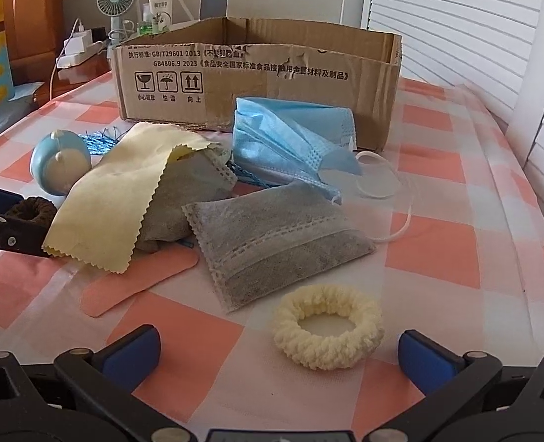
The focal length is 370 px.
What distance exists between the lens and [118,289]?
169mm

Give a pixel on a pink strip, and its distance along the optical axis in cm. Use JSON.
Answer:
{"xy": [134, 282], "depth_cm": 17.3}

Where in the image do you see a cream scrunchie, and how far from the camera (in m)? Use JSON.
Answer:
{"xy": [327, 325], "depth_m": 0.157}

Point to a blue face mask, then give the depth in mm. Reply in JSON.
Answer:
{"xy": [288, 143], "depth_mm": 200}

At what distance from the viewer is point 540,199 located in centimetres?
33.1

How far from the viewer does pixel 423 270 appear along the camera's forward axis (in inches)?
7.24

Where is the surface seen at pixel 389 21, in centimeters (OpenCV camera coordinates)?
(28.3, -49.4, 78.1)

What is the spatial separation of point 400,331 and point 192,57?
0.819 feet

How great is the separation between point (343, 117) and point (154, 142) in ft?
0.441

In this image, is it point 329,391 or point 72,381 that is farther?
point 329,391

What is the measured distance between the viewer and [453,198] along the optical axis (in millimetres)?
238

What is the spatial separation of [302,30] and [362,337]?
441mm

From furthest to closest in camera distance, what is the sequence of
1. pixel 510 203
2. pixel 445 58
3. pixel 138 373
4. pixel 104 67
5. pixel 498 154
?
pixel 104 67, pixel 445 58, pixel 498 154, pixel 510 203, pixel 138 373

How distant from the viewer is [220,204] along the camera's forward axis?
19.0 centimetres

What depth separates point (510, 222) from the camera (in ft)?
0.720

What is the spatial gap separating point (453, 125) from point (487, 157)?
0.229ft

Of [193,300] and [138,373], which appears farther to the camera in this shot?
[193,300]

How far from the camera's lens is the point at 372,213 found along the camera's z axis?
0.734 ft

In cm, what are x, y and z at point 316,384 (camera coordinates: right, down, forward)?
(1.7, 6.3, 13.3)

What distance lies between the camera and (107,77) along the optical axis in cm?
46.0
